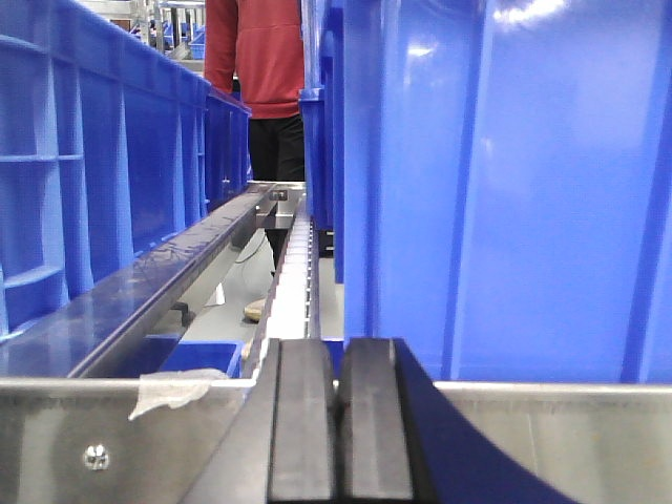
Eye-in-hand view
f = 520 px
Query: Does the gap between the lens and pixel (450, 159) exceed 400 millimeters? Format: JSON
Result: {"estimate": false}
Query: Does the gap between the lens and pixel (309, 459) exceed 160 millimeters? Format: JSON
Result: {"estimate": false}
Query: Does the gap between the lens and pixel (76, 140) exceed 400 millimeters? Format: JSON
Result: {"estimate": false}
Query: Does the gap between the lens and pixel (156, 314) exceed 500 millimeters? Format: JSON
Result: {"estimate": false}
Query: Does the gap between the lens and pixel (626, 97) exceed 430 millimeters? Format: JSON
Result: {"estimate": false}
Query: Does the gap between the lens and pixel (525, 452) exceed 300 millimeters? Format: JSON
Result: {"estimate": false}
